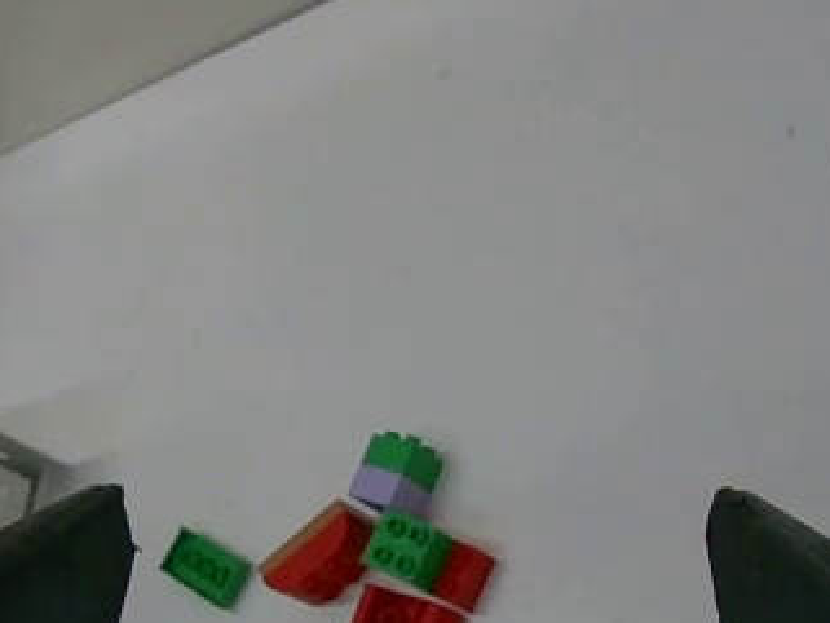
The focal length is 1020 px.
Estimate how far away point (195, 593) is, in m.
0.636
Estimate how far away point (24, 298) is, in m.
0.907
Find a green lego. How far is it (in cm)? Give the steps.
Location: (394, 453)
Opposite edges: (371, 443), (440, 472)
Size in pixels = √((440 - 371)² + (472 - 443)²) = 75 px
Physical size ≈ 4.2 cm
Distance from the camera = focal length · physical size / size in pixels = 1020 · 4.2 / 75 = 57.1 cm
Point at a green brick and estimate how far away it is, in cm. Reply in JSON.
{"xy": [200, 559], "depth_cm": 63.5}
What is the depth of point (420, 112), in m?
0.735
